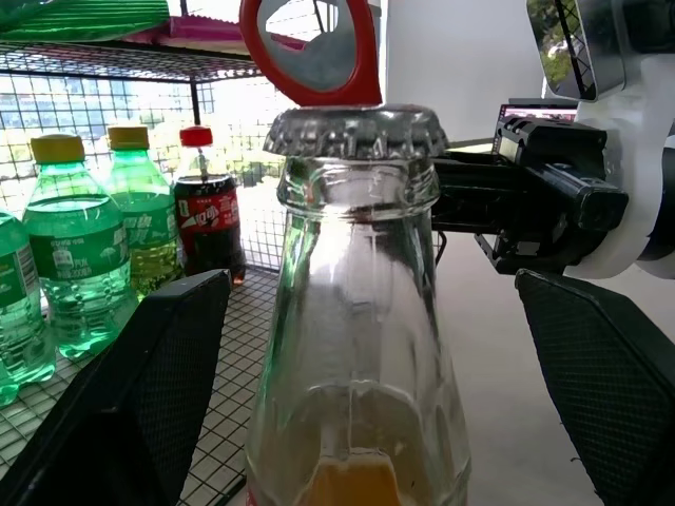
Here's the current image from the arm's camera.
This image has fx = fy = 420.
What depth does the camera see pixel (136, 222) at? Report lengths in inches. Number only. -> 13.3
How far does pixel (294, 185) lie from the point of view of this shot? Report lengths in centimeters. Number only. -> 8.7
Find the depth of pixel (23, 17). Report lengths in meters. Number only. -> 0.165
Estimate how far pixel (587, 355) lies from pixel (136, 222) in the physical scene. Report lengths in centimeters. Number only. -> 34.0
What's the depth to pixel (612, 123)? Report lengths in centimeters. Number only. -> 13.4
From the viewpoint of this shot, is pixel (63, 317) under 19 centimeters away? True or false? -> false
